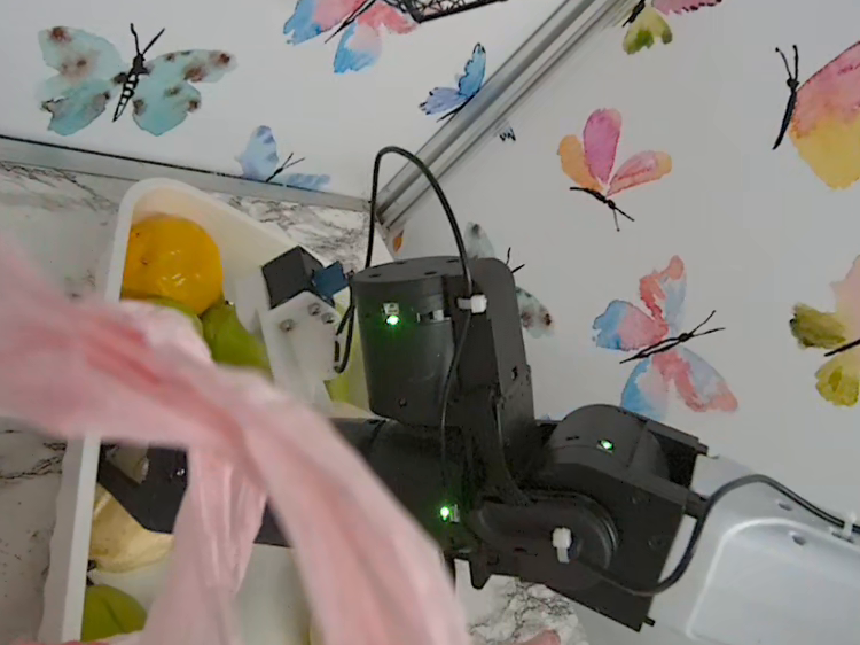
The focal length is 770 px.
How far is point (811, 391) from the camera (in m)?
0.677
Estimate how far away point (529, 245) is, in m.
0.828
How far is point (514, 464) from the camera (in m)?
0.297
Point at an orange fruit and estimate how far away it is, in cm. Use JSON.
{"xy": [172, 266], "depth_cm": 48.2}
